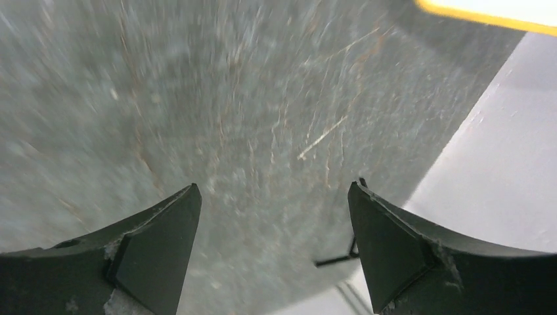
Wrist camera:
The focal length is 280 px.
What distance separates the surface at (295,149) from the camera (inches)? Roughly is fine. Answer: 11
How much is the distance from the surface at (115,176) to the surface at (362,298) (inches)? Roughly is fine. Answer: 25
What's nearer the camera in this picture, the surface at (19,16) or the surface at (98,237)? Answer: surface at (98,237)
